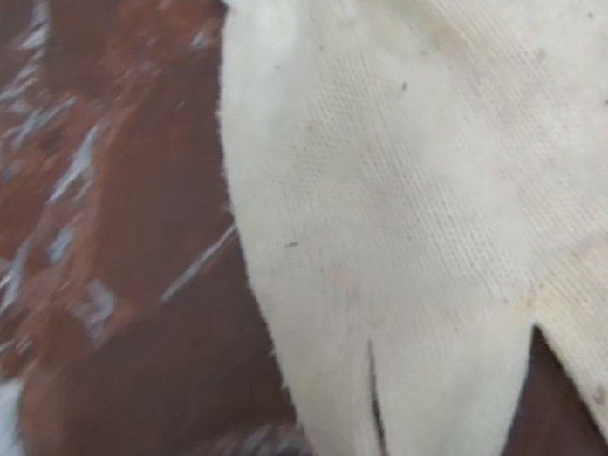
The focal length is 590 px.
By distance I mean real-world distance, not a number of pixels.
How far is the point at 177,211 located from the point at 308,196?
33 mm

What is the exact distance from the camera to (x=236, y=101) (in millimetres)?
147

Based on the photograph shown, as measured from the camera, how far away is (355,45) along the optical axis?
0.449 ft

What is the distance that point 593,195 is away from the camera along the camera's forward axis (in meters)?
0.104

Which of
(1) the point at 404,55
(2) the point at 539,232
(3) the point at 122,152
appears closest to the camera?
(2) the point at 539,232

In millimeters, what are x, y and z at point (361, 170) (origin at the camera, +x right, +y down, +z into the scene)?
(13, -12, 124)

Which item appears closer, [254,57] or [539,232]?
[539,232]

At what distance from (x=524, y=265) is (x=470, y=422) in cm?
2.9

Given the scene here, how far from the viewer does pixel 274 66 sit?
0.146 meters

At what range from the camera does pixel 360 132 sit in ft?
0.418

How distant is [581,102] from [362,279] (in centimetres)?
5.5

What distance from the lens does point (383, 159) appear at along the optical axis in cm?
12.3

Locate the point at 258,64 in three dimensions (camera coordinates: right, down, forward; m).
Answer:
(-0.010, -0.038, 0.149)

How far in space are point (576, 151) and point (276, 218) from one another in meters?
0.064

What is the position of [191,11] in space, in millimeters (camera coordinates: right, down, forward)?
(-29, -55, 166)

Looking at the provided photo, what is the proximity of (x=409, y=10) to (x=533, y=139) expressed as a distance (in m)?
0.043

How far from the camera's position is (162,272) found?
0.139 m

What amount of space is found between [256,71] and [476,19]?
0.181 ft

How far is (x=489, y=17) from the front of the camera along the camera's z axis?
0.401 ft

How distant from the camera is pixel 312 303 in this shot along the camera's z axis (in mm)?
119

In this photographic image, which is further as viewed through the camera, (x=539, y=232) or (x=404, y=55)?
(x=404, y=55)

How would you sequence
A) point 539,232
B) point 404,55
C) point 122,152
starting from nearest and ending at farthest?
point 539,232 → point 404,55 → point 122,152
